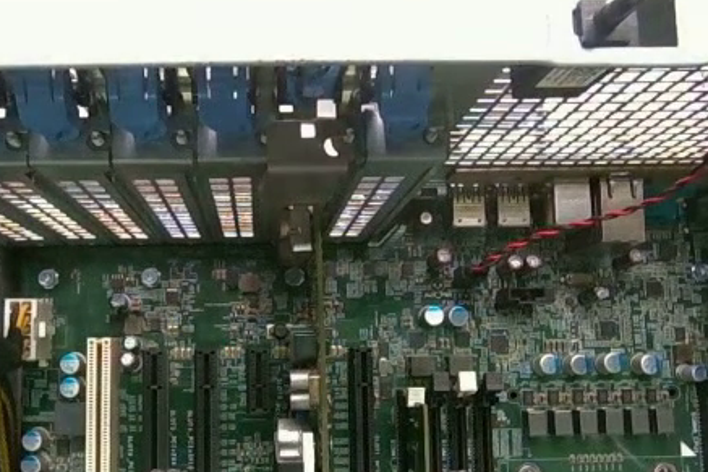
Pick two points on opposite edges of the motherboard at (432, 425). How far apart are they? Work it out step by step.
Real size ~ 27.5 cm
Opposite edges: (23, 430), (699, 422)
Apparent size = sqrt((699 - 23)**2 + (430 - 422)**2) = 676 px
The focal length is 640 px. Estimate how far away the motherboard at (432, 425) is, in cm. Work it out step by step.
Distance = focal length * real size / apparent size = 640 * 27.5 / 676 = 26.0 cm
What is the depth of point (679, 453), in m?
0.258
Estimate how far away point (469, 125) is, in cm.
19.3
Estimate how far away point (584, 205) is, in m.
0.241
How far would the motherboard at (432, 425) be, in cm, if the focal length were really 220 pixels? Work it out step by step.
Distance = focal length * real size / apparent size = 220 * 27.5 / 676 = 8.9 cm
